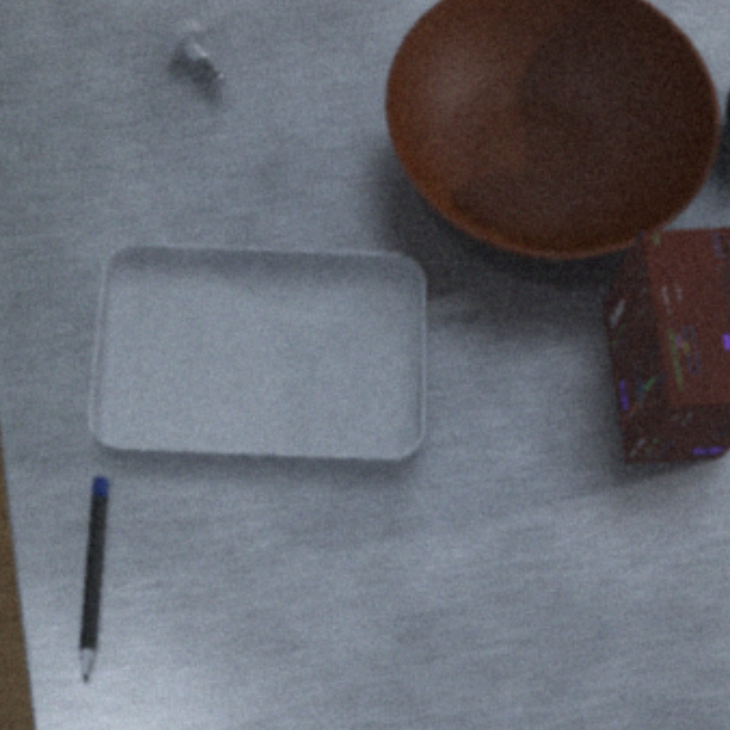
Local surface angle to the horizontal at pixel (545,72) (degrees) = 36
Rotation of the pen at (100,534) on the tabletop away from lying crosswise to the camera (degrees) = 90
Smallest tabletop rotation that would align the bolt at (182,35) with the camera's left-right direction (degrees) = 54
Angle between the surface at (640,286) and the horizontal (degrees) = 88
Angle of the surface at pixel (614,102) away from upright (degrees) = 53
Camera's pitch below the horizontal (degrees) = 66
